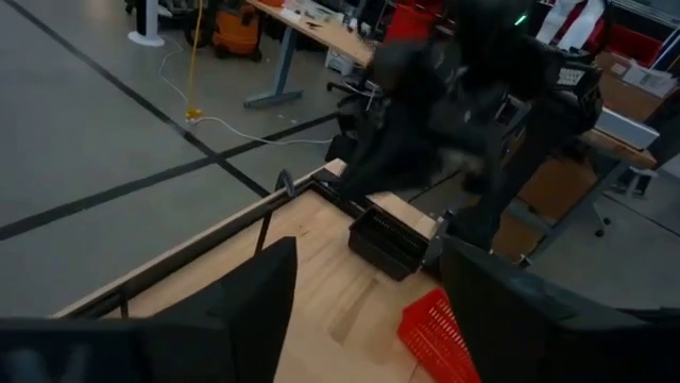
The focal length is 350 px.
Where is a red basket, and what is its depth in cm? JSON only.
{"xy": [428, 331], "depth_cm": 55.9}
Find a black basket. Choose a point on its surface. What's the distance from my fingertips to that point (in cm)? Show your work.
Where the fingertips would meet: at (374, 255), depth ~ 11.0 cm
Black basket: at (386, 254), depth ~ 66.8 cm
Forward = object depth - fingertip depth = 66.8 - 11.0 = 55.8 cm
Right of the fingertips ~ 7.5 cm
Down from the fingertips ~ 9.7 cm
Total distance = sqrt(forward**2 + right**2 + down**2) = sqrt(55.8**2 + 7.5**2 + 9.7**2) = 57.1 cm
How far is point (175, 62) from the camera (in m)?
3.220
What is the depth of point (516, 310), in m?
0.069
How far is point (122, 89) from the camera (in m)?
2.546
